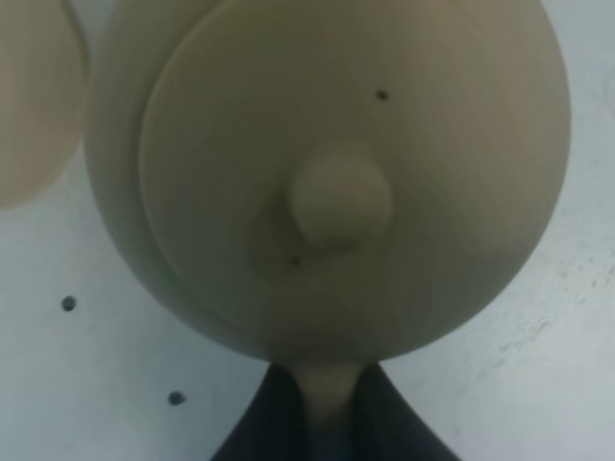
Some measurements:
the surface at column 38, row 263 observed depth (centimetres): 26.2
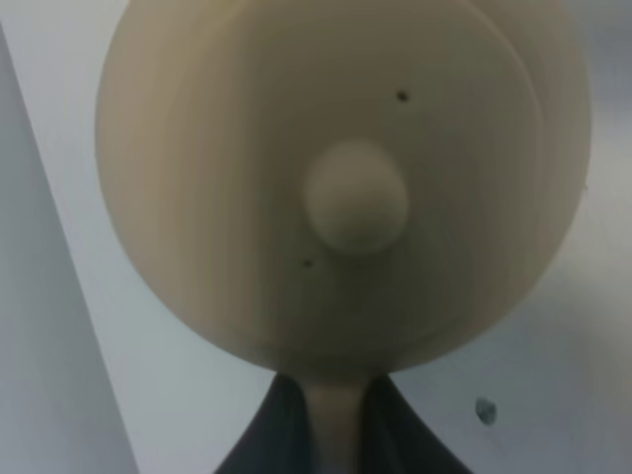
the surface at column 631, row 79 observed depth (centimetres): 15.3
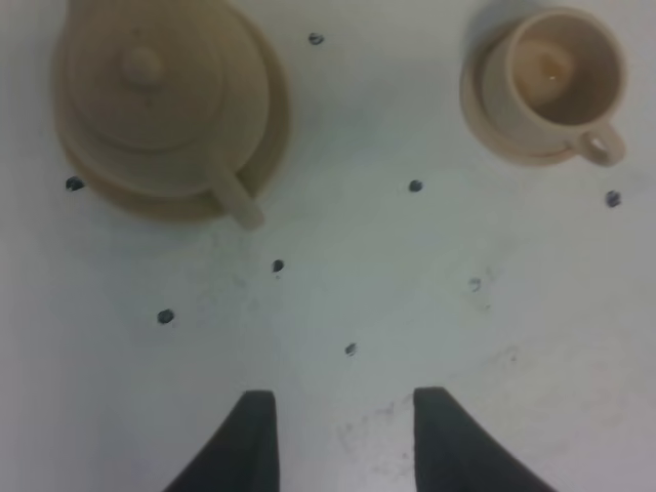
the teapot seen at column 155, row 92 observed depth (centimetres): 23.1
